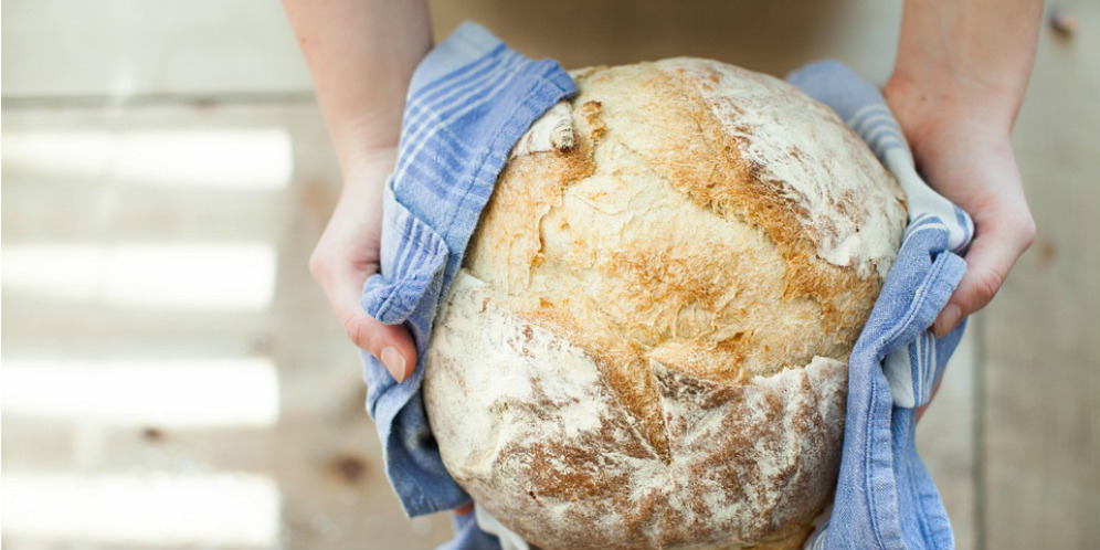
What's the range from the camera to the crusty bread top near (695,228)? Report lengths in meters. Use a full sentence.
Seen from the camera, the crusty bread top near (695,228) lies at a depth of 0.659 meters.
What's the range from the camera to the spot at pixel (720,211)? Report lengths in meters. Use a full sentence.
Seen from the camera, the spot at pixel (720,211) lies at a depth of 0.664 meters.
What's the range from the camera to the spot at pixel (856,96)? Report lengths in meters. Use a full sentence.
Seen from the camera, the spot at pixel (856,96) lies at a depth of 0.804 meters.
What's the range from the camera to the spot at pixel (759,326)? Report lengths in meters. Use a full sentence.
Seen from the camera, the spot at pixel (759,326) lies at a depth of 0.662 meters.
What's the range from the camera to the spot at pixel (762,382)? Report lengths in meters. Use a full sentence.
Seen from the camera, the spot at pixel (762,382) lies at a depth of 0.656 meters.
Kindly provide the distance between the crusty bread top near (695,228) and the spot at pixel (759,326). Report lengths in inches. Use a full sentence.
The 3D distance between the crusty bread top near (695,228) and the spot at pixel (759,326) comes to 2.5 inches.
